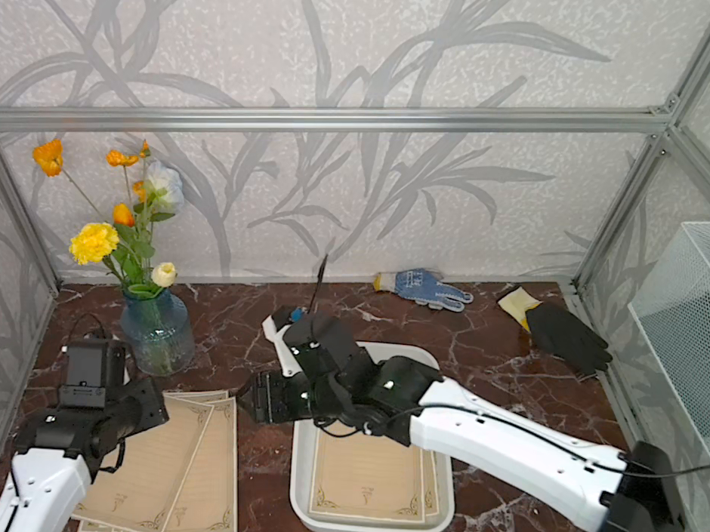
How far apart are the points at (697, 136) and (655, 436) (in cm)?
53.5
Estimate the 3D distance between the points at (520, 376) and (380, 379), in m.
0.61
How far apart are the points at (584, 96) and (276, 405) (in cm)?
76.6
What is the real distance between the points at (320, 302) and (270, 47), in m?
0.51
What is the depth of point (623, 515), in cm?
43.4
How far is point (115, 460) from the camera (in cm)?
69.6
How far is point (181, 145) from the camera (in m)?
1.02
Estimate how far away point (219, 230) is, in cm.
117.4
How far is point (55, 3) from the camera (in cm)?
83.5
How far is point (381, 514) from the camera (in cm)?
88.9
